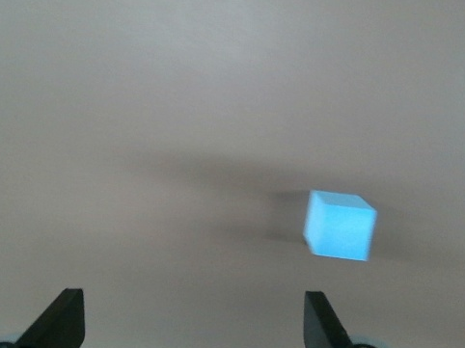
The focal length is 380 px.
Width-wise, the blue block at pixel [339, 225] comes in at 8.1 cm.
